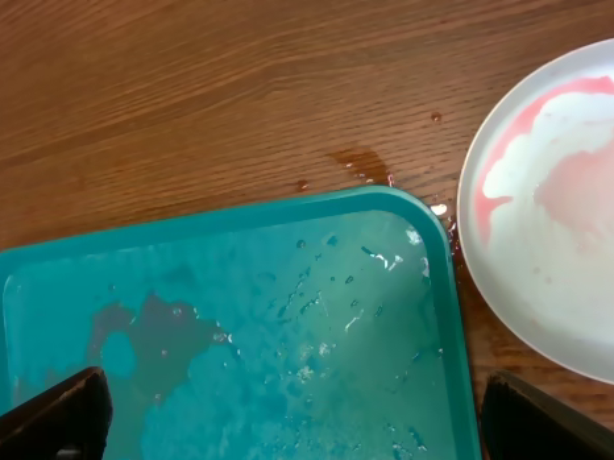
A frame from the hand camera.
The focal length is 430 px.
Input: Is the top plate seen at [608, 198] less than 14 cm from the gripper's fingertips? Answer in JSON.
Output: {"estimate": false}
